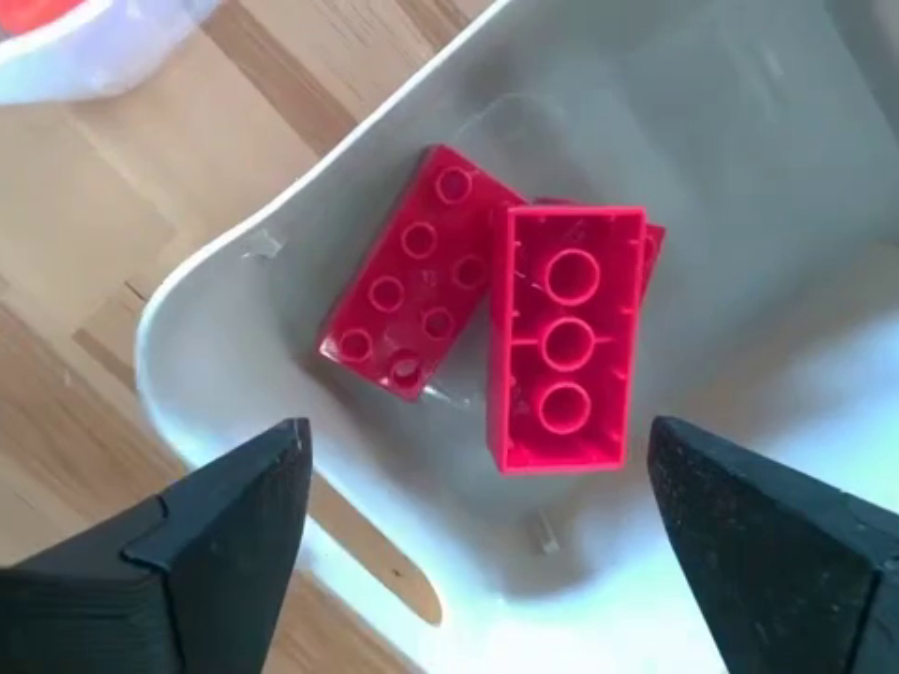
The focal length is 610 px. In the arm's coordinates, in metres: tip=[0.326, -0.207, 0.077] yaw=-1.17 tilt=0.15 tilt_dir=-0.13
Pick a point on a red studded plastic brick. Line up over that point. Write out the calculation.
Red studded plastic brick: at (414, 291)
Spot straight below the gripper: (453, 354)
Gap right in the image ≈ -0.011 m
Gap up in the image ≈ 0.018 m
Image right, in the arm's axes = (cos(yaw), sin(yaw)) = (cos(-1.17), sin(-1.17)) = (0.390, -0.921)
Image up, in the arm's axes = (-sin(yaw), cos(yaw)) = (0.921, 0.390)
Move = gap right × image right + gap up × image up = -0.011 × (0.390, -0.921) + 0.018 × (0.921, 0.390) = (0.012, 0.017) m
Goal = tip + move = (0.326, -0.207) + (0.012, 0.017) = (0.338, -0.190) m
Distance to move = √(0.012² + 0.017²) = 0.021 m
Lined up already (within 0.02 m)? 0.021 ≥ 0.02, so no
